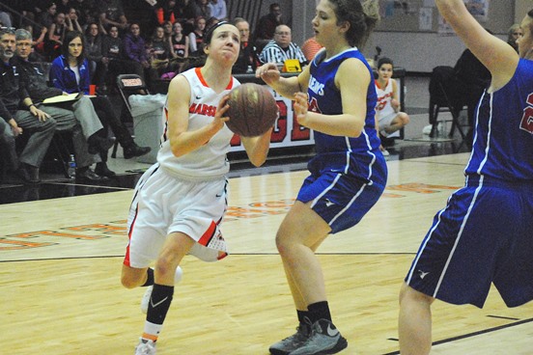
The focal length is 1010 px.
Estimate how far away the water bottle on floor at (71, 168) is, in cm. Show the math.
Endpoints: (72, 154), (71, 179)
Physical span ≈ 28.0 cm
Span in the image = sqrt((72 - 71)^2 + (179 - 154)^2) = 25 px
Distance from the camera = focal length * physical span / span in the image = 1010 * 28.0 / 25 = 1131.2 cm
